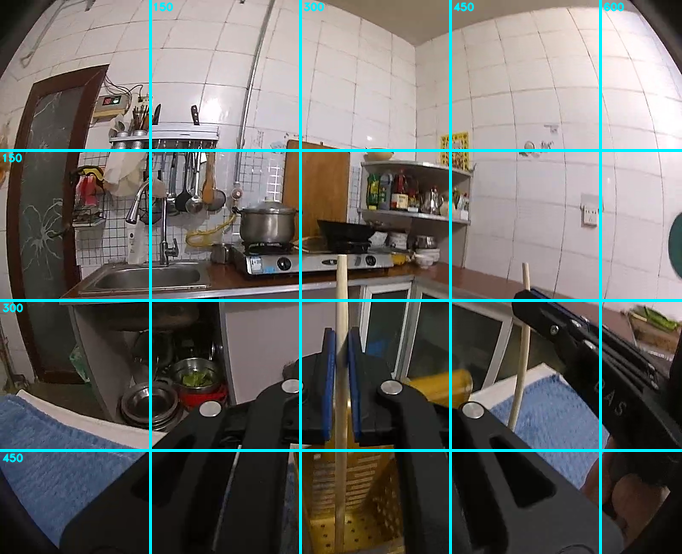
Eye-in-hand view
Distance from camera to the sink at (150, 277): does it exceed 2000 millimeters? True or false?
false
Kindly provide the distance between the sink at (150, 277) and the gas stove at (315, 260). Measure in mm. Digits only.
689
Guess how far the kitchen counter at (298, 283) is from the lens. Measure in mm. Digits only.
949
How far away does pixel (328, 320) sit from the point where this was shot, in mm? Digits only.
1146
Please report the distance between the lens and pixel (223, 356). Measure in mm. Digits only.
903
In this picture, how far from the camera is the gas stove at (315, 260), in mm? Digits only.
1059
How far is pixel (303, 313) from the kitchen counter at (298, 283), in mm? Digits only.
169
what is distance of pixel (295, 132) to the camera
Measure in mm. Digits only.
1388
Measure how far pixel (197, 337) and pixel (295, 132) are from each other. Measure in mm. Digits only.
1276
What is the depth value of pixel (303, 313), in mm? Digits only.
1059
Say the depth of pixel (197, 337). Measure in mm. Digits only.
1193
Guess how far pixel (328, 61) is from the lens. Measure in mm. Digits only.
1361
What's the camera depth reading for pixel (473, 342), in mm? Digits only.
1023
